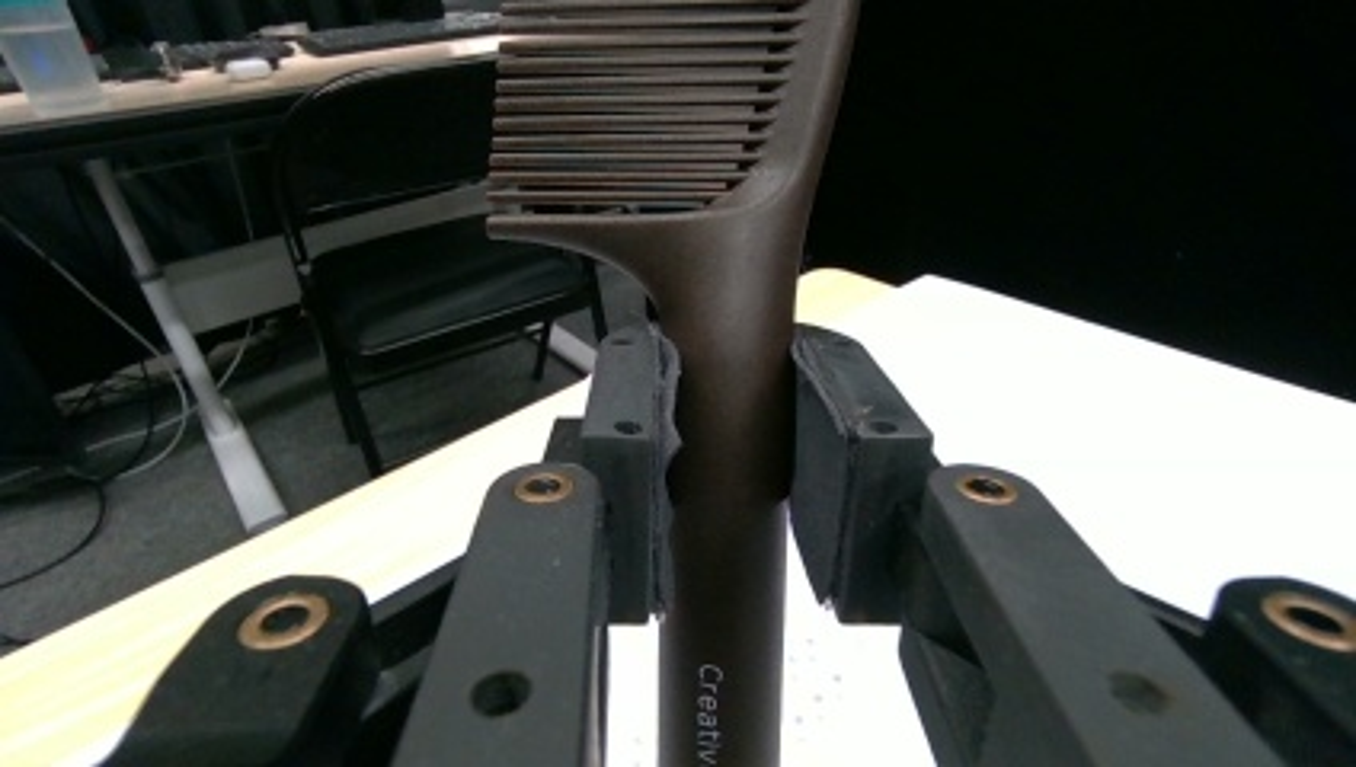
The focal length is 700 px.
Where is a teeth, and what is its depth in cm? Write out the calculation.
Location: (641, 81)
Edges: (497, 107), (775, 107)
Apparent size = 775 − 497 = 278 px
Actual size ≈ 4.0 cm
Distance = focal length × actual size ÷ apparent size = 700 × 4.0 ÷ 278 = 10.1 cm
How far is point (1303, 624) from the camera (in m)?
0.061
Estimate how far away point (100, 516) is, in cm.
133.1
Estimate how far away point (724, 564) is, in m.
0.102
